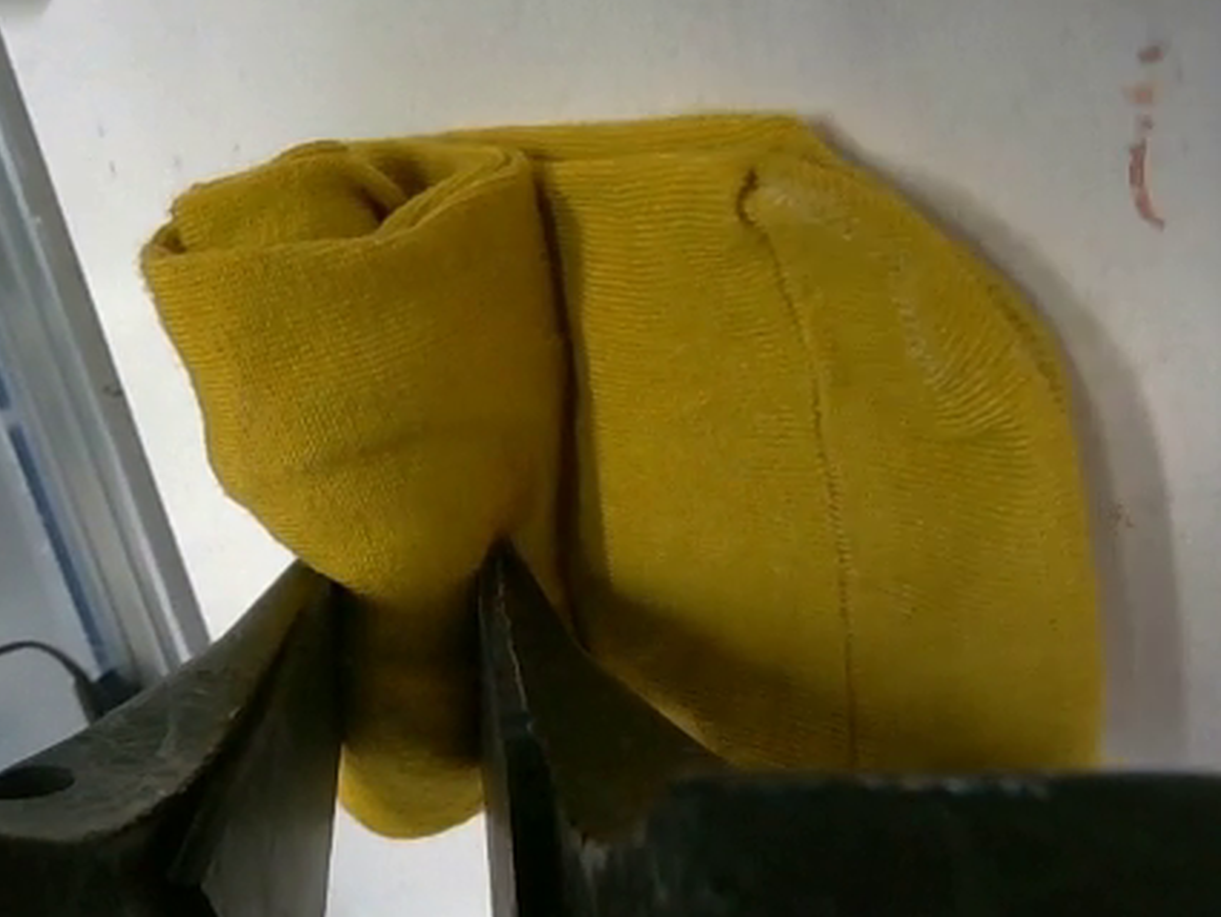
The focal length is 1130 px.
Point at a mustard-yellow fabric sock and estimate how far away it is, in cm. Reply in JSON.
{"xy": [669, 356], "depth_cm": 11.6}
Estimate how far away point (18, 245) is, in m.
0.269
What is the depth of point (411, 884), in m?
0.245
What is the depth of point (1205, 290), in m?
0.085
